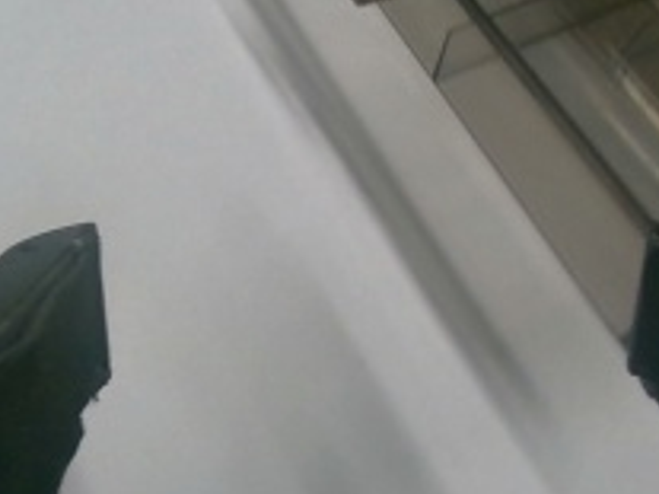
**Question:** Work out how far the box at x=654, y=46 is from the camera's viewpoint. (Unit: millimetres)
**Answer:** 201 millimetres

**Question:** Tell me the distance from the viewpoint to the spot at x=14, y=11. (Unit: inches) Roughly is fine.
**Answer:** 8 inches

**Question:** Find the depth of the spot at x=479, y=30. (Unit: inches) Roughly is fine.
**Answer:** 6 inches

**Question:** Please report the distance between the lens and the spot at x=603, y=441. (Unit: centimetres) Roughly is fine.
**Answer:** 17 centimetres

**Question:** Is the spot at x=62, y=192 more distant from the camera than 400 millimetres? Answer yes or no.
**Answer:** No

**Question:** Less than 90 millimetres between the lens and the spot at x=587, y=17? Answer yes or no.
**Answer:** No

